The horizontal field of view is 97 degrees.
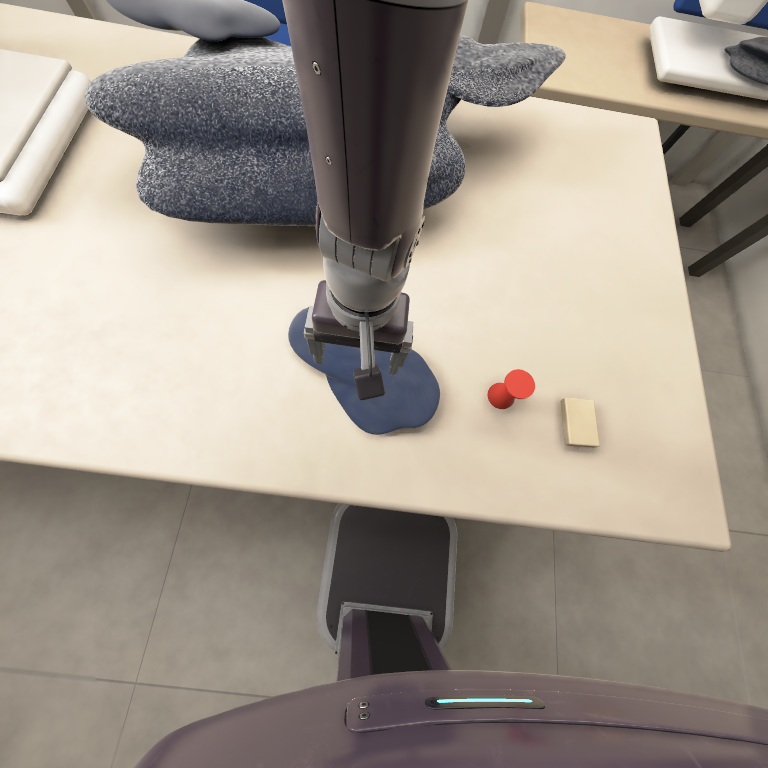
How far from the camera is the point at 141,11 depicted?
65.1 centimetres

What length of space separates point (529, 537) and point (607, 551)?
31.2 cm

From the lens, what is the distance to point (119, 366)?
0.607 metres

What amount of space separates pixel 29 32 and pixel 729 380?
9.003 feet

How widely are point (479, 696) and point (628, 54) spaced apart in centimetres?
171.7

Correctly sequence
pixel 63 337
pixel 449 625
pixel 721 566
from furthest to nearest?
1. pixel 721 566
2. pixel 449 625
3. pixel 63 337

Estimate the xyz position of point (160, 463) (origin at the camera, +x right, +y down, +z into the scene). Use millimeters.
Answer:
(-376, 134, 565)

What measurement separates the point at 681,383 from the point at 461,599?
100.1 centimetres

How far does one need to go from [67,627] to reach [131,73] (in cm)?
155.7

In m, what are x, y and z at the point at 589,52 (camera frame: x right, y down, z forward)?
(0.664, -1.071, 1.083)

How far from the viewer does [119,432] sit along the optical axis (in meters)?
0.574

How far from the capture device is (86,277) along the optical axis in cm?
65.3

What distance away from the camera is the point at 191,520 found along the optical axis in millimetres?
1224

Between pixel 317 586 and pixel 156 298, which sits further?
pixel 317 586

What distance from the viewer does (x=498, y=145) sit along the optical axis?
0.845 meters

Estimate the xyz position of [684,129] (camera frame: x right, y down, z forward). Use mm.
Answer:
(1385, -1173, 1546)

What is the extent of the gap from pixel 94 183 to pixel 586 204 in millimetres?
1113

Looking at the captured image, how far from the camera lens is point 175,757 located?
134 millimetres

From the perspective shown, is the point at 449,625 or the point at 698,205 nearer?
the point at 449,625

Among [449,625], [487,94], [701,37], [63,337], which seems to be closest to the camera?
[63,337]

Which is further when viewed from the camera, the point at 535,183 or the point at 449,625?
the point at 449,625

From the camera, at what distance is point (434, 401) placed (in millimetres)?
606

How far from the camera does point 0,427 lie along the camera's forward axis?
56.2 centimetres
